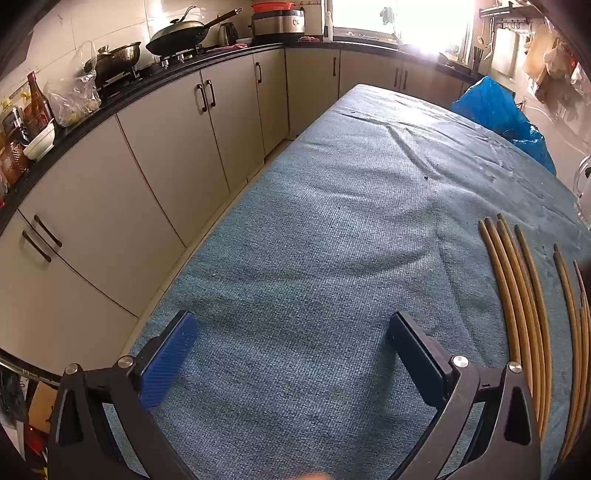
What's the distance to pixel (185, 325) from the camera position? Round it.
Answer: 10 centimetres
Camera-to-pixel (178, 407) range? Round it.
Answer: 8 centimetres
What is the true 3D distance from pixel (128, 150) to pixel (342, 415)? Round it.
Answer: 79 centimetres
Tell me: pixel (470, 359) or pixel (145, 310), which is nearer the camera?
Answer: pixel (470, 359)
How far back is pixel (233, 171) relative to pixel (342, 415), as seen by the camera? Round it.
Answer: 104 centimetres
Work out how far pixel (470, 359) is from pixel (233, 171). Round it.
Answer: 121 centimetres
